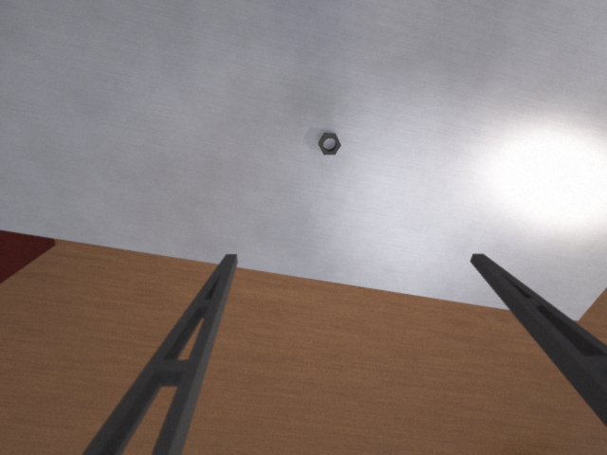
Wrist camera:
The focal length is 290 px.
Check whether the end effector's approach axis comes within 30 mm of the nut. yes
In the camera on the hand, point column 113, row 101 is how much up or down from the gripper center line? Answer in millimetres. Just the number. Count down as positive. -37
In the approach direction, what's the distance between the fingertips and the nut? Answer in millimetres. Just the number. 193
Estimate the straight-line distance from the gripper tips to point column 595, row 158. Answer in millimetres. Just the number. 345
